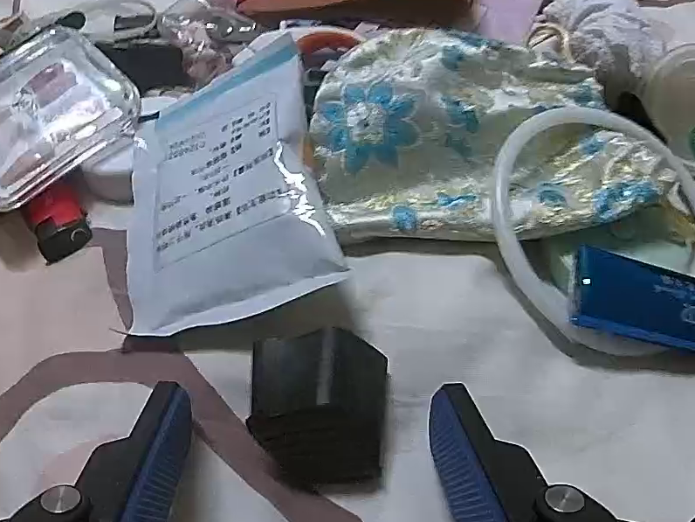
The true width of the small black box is 2.7 cm.
